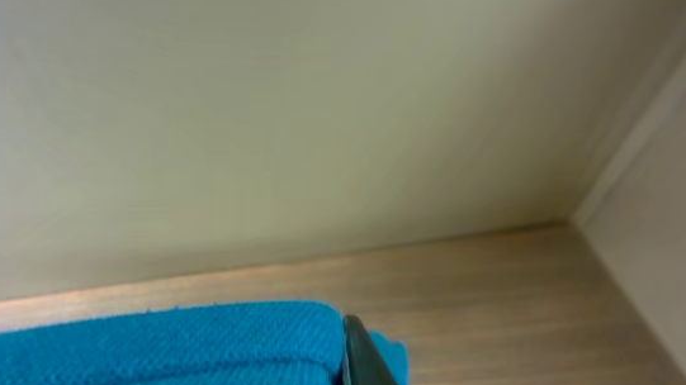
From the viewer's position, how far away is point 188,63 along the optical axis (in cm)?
43.9

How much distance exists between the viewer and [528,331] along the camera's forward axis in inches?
25.70

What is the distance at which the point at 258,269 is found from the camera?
755 millimetres

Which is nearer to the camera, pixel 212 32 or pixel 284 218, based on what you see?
pixel 212 32

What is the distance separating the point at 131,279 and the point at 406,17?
0.641 meters

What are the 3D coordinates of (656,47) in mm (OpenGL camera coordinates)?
(385, 179, -513)

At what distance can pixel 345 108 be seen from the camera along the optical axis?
1.695 ft

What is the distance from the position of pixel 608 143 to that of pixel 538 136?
4.90 inches

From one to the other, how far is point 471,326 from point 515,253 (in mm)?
176

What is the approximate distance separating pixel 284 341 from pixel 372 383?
1.9 centimetres

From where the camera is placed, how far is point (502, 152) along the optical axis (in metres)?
0.619

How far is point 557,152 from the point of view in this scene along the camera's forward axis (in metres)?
0.636

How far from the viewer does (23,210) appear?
570 mm

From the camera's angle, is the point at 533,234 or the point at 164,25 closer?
the point at 164,25

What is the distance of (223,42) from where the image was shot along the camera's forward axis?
16.74 inches

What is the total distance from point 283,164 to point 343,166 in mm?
86

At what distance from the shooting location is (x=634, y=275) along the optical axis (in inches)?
26.28

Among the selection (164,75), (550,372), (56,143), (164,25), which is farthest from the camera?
(550,372)

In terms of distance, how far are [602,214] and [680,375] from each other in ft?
0.823

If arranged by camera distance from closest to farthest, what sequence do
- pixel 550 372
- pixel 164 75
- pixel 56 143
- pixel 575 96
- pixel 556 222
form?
pixel 164 75, pixel 56 143, pixel 575 96, pixel 550 372, pixel 556 222

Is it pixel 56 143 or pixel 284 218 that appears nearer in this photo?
pixel 56 143

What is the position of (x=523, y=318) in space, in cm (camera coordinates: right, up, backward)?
(28.5, -20.0, -66.7)

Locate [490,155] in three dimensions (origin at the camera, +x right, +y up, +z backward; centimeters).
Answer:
(21.9, 5.6, -62.0)
